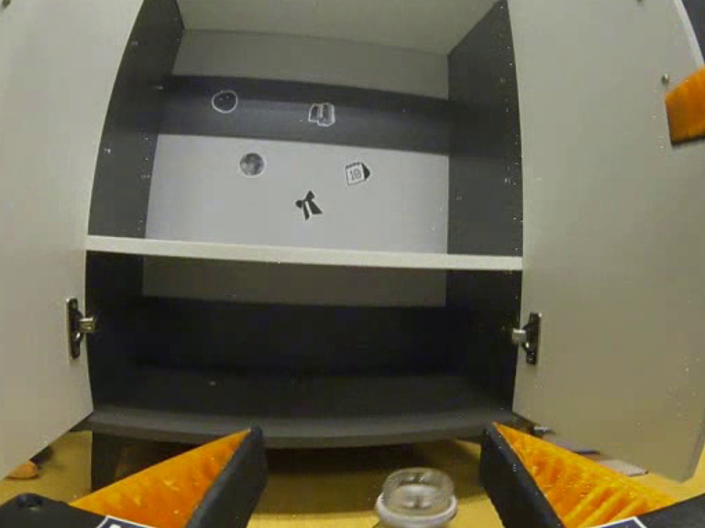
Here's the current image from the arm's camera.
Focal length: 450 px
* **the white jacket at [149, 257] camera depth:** Not in view
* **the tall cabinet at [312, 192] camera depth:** 66.2 cm
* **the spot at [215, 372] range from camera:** 58.4 cm
